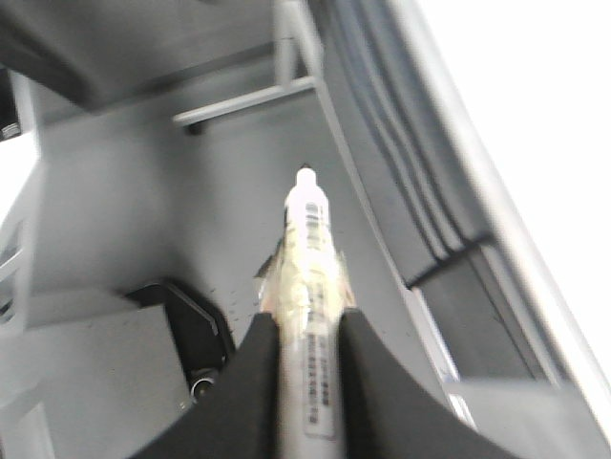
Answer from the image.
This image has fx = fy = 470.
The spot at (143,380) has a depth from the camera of 753 millimeters.
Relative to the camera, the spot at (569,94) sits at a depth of 278 millimeters.
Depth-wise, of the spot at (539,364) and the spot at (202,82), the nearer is the spot at (539,364).
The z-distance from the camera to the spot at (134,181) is 1208 millimeters.
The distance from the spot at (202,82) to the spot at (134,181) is 323 millimeters.
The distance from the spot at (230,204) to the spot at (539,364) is 891 millimeters.
